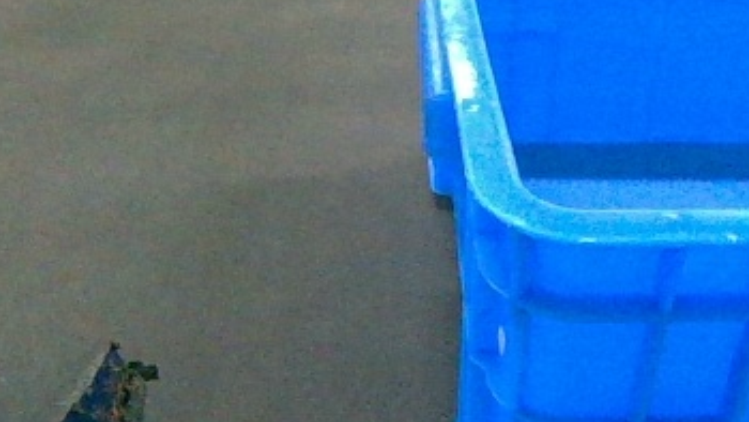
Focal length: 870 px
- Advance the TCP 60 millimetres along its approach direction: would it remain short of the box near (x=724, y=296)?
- yes
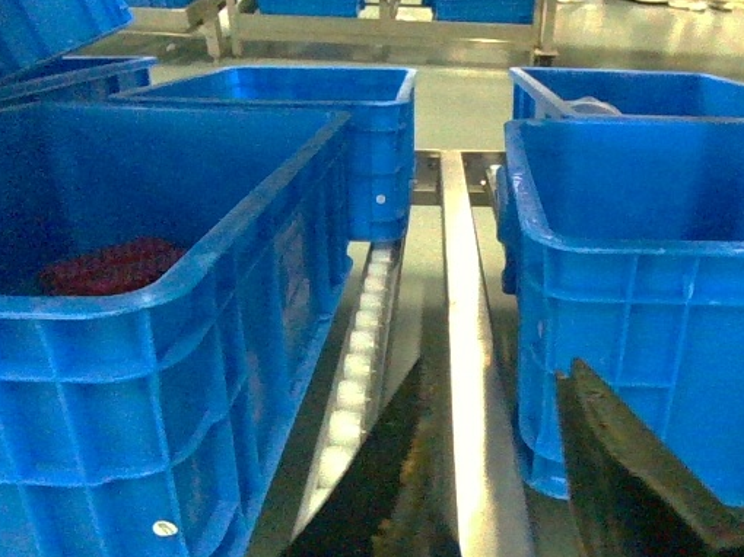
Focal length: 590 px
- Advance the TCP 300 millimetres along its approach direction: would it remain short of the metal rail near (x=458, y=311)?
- yes
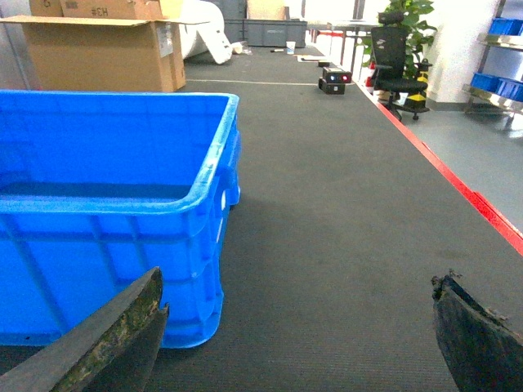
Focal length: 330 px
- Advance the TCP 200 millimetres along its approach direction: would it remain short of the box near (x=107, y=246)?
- no
